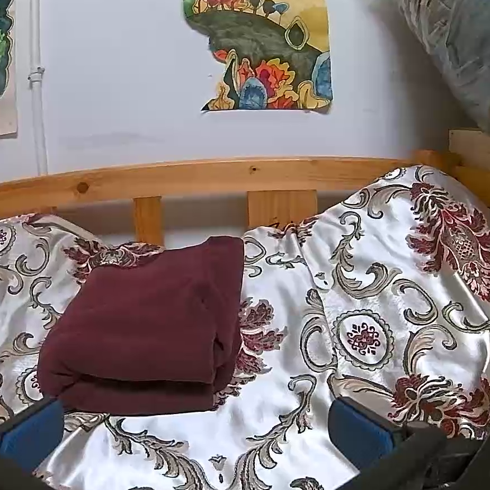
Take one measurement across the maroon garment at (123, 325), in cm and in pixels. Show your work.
Physical size ≈ 19.3 cm
Opposite edges: (54, 325), (238, 325)
Apparent size = 238 − 54 = 184 px
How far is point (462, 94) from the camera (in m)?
0.465
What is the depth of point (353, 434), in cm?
10.8
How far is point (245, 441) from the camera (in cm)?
33.8
